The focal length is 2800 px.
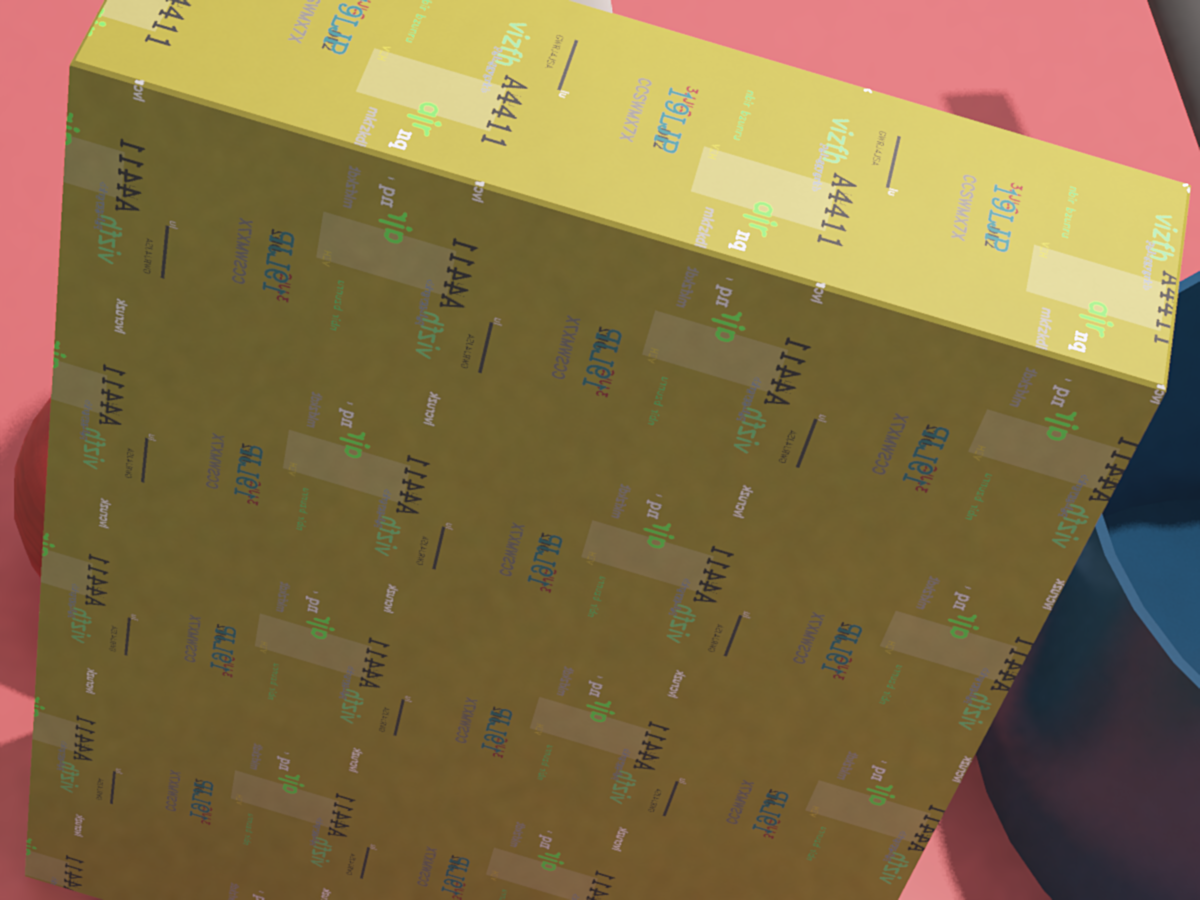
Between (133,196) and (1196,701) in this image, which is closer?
(133,196)

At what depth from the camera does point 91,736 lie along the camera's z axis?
0.676 metres

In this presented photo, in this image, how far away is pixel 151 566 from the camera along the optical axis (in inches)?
24.39

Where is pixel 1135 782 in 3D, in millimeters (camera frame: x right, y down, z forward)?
(140, 87, 734)

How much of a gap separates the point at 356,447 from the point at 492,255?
0.068 m

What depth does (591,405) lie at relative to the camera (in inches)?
21.59

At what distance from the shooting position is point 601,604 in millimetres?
594

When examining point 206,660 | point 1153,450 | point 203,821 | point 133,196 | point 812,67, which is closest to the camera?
point 133,196

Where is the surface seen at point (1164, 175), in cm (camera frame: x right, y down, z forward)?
(19.9, -9.7, 99.0)

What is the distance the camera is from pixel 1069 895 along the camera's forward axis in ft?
2.560

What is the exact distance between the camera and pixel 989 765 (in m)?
0.804

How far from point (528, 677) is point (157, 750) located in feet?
0.355

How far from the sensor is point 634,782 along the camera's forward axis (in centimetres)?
63.9

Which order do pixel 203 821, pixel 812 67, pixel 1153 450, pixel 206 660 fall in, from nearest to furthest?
pixel 206 660 < pixel 203 821 < pixel 1153 450 < pixel 812 67

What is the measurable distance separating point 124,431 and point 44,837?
0.170 m

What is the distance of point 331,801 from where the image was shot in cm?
67.3

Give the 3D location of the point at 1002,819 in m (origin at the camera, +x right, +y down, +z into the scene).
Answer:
(0.115, 0.106, 0.800)

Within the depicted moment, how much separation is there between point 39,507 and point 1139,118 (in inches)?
17.78

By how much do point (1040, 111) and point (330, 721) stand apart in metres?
0.452

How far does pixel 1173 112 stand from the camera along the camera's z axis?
1.012 metres

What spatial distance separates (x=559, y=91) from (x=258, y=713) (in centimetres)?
19.2

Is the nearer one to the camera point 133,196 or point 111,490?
point 133,196
